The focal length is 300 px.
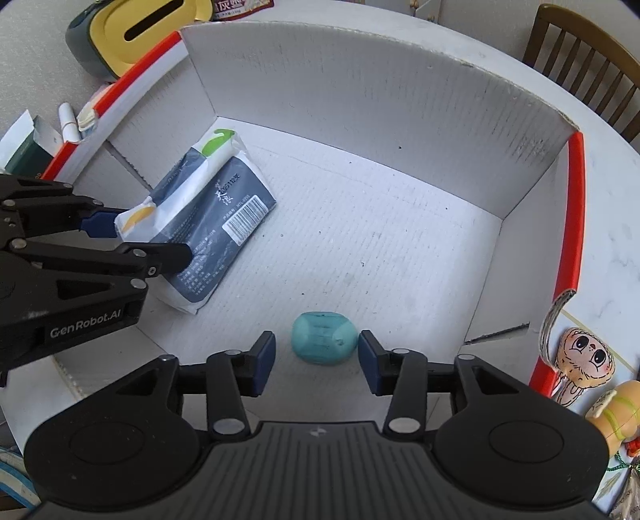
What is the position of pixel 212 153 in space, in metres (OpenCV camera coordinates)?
(-0.067, -0.073, 0.174)

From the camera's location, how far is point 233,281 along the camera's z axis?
201mm

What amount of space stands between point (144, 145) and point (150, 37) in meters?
0.230

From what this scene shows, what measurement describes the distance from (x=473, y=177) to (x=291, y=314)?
153 mm

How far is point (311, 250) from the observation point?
0.202 m

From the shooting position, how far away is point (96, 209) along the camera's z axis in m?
0.137

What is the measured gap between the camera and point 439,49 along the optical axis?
0.877 feet

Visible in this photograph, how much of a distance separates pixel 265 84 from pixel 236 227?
11.1 centimetres

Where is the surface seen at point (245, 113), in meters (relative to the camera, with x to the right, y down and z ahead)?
(-0.064, -0.135, 0.234)

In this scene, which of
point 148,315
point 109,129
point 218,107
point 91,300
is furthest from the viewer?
point 218,107

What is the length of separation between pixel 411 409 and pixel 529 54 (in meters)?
0.969

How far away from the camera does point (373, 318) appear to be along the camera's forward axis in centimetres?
18.3

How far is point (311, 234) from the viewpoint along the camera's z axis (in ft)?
0.674

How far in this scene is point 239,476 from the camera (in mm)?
42

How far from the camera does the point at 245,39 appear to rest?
0.155m

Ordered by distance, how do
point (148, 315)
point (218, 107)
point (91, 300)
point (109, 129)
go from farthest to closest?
point (218, 107) → point (148, 315) → point (109, 129) → point (91, 300)

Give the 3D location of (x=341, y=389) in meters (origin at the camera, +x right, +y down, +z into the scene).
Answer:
(0.015, 0.075, 0.172)

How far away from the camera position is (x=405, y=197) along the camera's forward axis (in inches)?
8.14

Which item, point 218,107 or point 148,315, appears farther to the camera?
point 218,107

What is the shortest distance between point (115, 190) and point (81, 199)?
6.3 cm

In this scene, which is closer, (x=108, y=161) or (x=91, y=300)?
(x=91, y=300)

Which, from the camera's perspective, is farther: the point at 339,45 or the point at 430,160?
the point at 430,160

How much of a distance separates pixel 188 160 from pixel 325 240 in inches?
4.16
